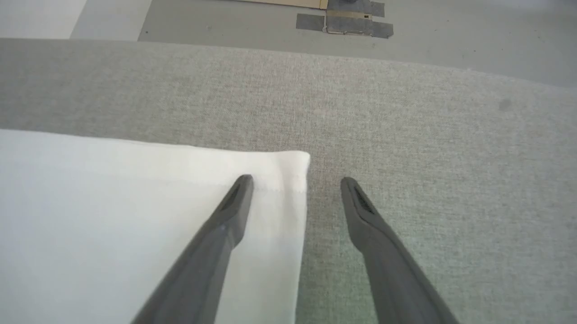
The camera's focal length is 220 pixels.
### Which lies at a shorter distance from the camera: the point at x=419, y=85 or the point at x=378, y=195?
The point at x=378, y=195.

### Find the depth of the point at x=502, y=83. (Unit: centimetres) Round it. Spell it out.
Fourteen centimetres.

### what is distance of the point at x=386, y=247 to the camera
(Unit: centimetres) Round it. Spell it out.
Seven centimetres.

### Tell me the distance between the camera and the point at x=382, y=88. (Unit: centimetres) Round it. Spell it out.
Thirteen centimetres.

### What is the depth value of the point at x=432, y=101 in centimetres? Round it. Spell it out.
Thirteen centimetres.

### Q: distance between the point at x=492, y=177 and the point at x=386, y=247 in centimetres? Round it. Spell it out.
Nine centimetres.

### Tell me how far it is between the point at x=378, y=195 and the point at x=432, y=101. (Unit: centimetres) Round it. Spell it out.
Seven centimetres.

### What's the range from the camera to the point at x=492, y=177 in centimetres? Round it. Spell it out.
Eleven centimetres.

